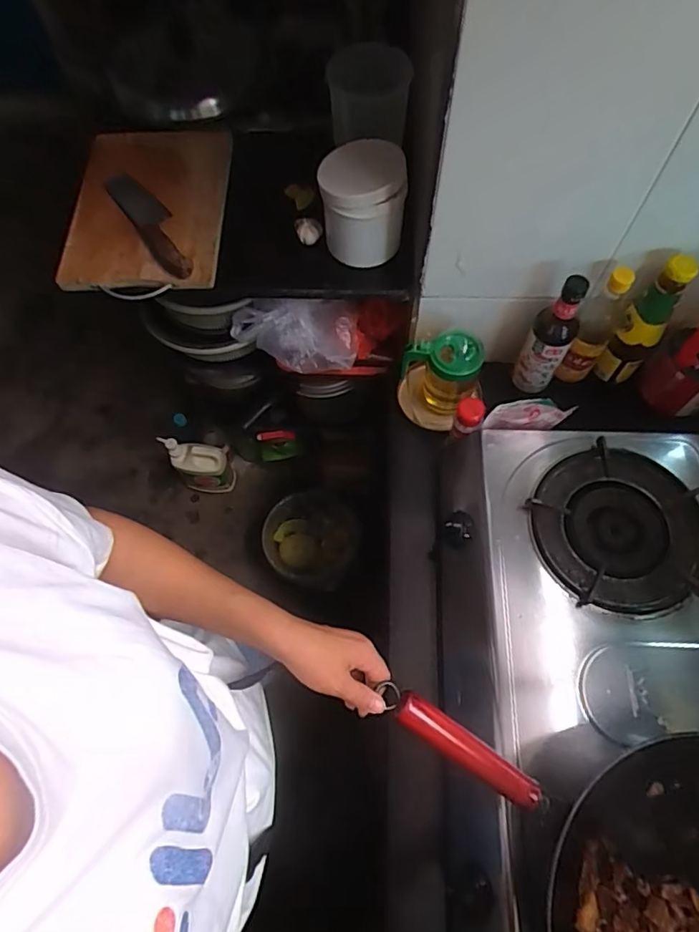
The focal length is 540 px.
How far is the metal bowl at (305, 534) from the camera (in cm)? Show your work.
Endpoints: (261, 537), (361, 537)
Real span ≈ 26.6 cm
Apparent span = 361 - 261 = 100 px
Depth = focal length × real span / apparent span = 540 × 26.6 / 100 = 143.6 cm
